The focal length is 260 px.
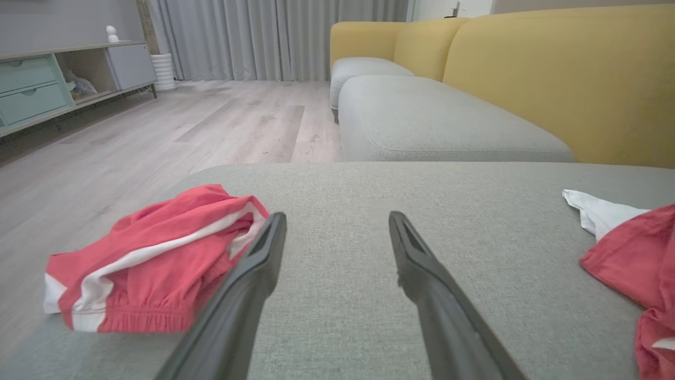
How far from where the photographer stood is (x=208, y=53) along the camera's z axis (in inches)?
126.30

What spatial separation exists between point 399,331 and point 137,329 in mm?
184

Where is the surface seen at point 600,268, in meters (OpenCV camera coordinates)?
(0.242, 0.062, 0.226)

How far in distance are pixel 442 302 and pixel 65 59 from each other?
2.965 m

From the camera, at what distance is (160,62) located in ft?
8.371

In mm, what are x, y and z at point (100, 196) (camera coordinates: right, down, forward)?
(-973, -18, 1019)

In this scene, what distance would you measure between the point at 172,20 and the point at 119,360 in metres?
4.075

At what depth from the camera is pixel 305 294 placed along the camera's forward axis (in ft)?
0.718

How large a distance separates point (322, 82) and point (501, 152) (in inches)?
121.60

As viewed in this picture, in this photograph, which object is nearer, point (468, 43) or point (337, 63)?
point (468, 43)

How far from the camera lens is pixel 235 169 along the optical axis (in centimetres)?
44.0

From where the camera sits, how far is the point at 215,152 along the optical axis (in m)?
1.396

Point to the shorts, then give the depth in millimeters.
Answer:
[158, 263], 186 millimeters

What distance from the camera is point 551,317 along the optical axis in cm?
20.0

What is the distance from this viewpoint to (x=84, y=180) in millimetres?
1123

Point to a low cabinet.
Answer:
(47,85)

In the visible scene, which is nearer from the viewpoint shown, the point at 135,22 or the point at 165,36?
the point at 135,22

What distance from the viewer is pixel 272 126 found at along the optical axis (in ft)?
5.804

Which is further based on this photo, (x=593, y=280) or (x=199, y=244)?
(x=593, y=280)
